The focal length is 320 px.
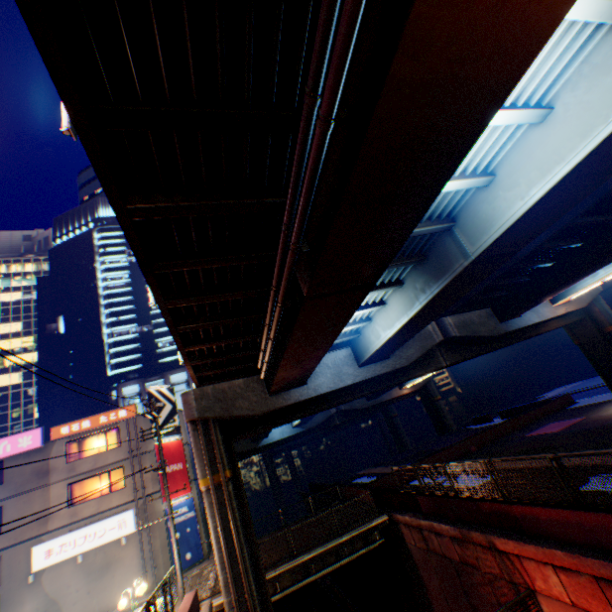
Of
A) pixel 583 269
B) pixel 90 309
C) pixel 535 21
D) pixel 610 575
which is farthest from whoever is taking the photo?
pixel 90 309

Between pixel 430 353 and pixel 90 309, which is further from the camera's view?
pixel 90 309

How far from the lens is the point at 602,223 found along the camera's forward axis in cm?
1485

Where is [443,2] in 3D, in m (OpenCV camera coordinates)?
(1.32, -2.90, 3.05)

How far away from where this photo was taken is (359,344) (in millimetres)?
17721

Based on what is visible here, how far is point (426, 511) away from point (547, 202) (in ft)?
44.6

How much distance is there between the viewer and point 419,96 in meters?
3.88

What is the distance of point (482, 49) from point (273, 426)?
1721 cm

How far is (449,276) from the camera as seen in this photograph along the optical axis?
1044 centimetres

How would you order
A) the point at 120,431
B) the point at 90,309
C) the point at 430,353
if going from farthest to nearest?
the point at 90,309 > the point at 120,431 > the point at 430,353

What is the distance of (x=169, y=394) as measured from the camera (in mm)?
28851

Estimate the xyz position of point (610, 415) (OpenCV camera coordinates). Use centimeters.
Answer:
(1894, 682, 1952)

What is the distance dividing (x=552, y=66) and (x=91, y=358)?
64.0 m

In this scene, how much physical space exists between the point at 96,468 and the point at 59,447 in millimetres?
3307

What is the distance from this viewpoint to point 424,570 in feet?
50.4

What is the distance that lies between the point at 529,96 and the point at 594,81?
41.0 inches

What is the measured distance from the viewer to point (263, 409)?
16372 millimetres

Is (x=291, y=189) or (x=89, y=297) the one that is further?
(x=89, y=297)

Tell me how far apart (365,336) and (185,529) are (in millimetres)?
21096

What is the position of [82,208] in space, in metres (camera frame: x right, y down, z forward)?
(-46.78, -20.24, 67.15)

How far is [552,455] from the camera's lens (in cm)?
807

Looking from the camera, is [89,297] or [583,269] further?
[89,297]

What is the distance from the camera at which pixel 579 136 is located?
21.0ft
